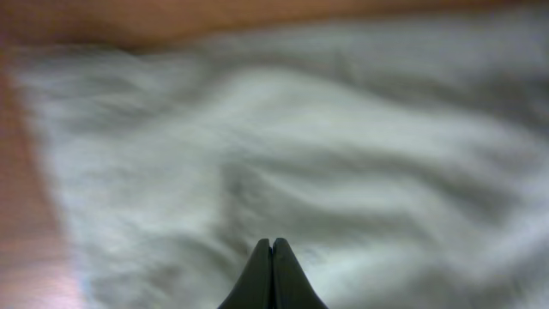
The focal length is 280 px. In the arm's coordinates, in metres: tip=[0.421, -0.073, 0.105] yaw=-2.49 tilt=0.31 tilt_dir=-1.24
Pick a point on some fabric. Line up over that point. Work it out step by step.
Fabric: at (340, 136)
Going straight down, the gripper lands at: (259, 174)
Error right in the picture: about 0.062 m
Error up in the picture: about 0.028 m
Picture right, in the arm's axes = (cos(yaw), sin(yaw)) = (cos(-2.49), sin(-2.49)) = (-0.795, -0.606)
Picture up, in the arm's axes = (-sin(yaw), cos(yaw)) = (0.606, -0.795)
Move = error right * picture right + error up * picture up = 0.062 * (-0.795, -0.606) + 0.028 * (0.606, -0.795) = (-0.032, -0.060) m
New position = tip + move = (0.421, -0.073) + (-0.032, -0.060) = (0.389, -0.133) m
Distance to move = sqrt((-0.032)^2 + (-0.060)^2) = 0.068 m
Lined up before the move (within 0.02 m)? 0.068 >= 0.02, so no
